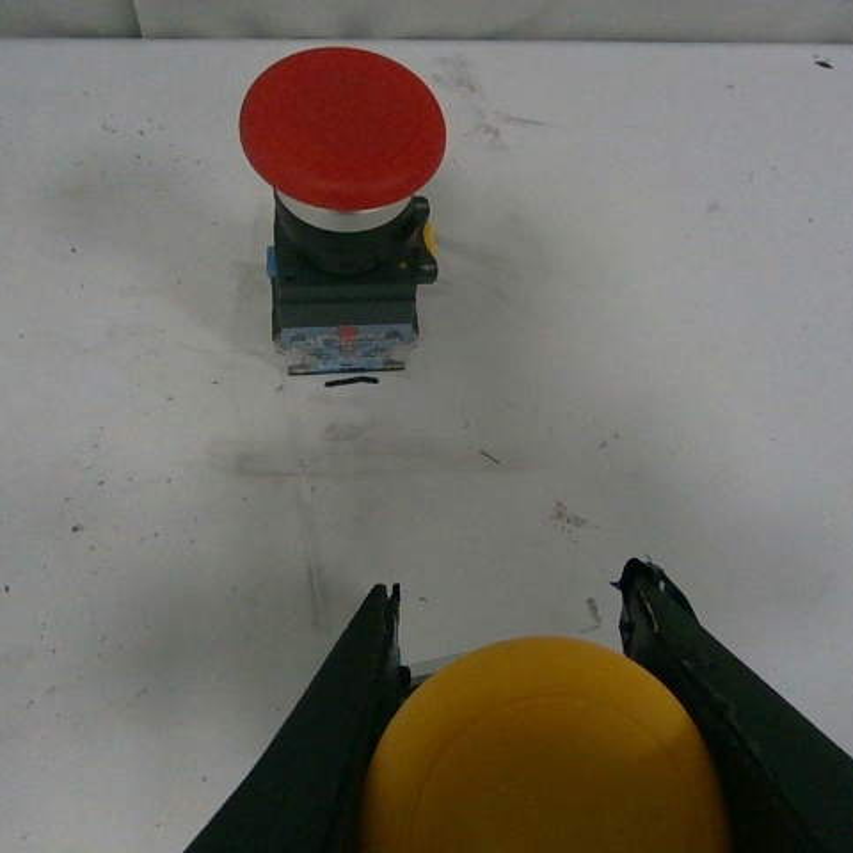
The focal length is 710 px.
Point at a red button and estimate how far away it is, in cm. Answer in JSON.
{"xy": [340, 125], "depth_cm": 13.2}
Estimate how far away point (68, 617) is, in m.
0.163
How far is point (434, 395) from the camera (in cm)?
19.5
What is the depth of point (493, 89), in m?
0.243
